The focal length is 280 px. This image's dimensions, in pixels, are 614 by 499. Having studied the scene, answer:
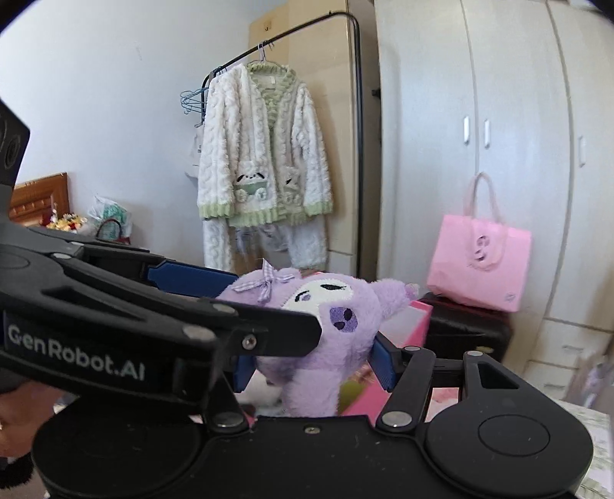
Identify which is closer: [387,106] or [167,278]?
[167,278]

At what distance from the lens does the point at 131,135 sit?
3.590 ft

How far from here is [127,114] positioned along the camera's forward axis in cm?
103.8

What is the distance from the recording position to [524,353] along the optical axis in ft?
2.771

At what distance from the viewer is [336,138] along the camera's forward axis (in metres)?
1.162

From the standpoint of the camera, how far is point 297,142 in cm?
106.9

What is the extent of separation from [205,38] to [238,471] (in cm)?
188.6

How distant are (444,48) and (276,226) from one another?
1127mm

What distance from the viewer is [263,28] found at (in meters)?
1.254

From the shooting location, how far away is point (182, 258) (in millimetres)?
1506

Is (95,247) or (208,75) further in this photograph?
(208,75)

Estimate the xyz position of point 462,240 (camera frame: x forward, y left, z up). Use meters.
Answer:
(0.815, -0.481, 0.100)

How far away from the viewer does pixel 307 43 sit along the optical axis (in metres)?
1.078

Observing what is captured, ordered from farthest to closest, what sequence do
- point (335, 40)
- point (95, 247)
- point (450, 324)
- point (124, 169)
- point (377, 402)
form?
1. point (124, 169)
2. point (335, 40)
3. point (450, 324)
4. point (377, 402)
5. point (95, 247)

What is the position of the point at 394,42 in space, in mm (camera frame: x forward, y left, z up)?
(770, -311, 854)

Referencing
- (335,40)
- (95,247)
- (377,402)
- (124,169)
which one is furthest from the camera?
(124,169)

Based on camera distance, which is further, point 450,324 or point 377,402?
point 450,324

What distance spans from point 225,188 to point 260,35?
1.231 metres

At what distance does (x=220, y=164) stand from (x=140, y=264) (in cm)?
84.4

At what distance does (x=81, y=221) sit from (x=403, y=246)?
4.381ft

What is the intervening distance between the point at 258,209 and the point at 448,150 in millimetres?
705

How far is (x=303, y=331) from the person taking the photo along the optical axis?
110mm

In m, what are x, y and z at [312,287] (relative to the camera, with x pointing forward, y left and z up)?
(0.138, -0.001, -0.007)
